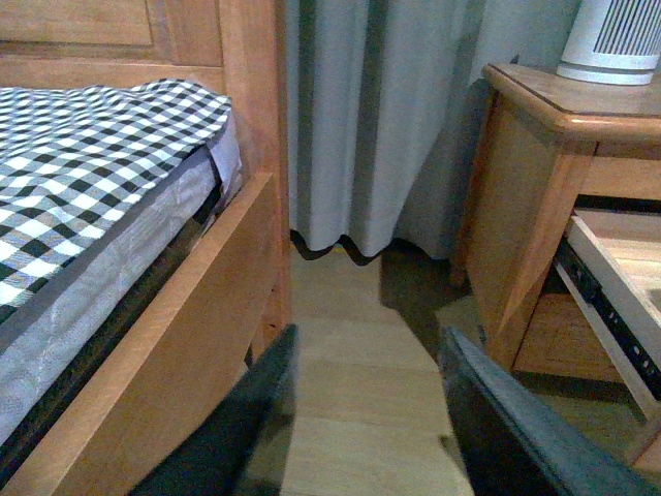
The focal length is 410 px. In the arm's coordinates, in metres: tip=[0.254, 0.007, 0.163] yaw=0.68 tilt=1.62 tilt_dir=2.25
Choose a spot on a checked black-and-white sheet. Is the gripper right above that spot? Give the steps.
Checked black-and-white sheet: pixel (84, 152)
Spot straight below the gripper: below the picture
Error right in the picture: about -0.184 m
Error up in the picture: about 0.213 m
Picture right, in the arm's axes = (cos(yaw), sin(yaw)) = (cos(0.68), sin(0.68)) = (0.778, 0.629)
Picture up, in the arm's axes = (-sin(yaw), cos(yaw)) = (-0.629, 0.778)
Move = error right * picture right + error up * picture up = -0.184 * (0.778, 0.629) + 0.213 * (-0.629, 0.778) = (-0.277, 0.050) m
New position = tip + move = (0.254, 0.007) + (-0.277, 0.050) = (-0.023, 0.057) m
Length of the move = sqrt((-0.277)^2 + 0.050^2) = 0.281 m
Lined up (within 0.02 m)? 0.281 >= 0.02, so no
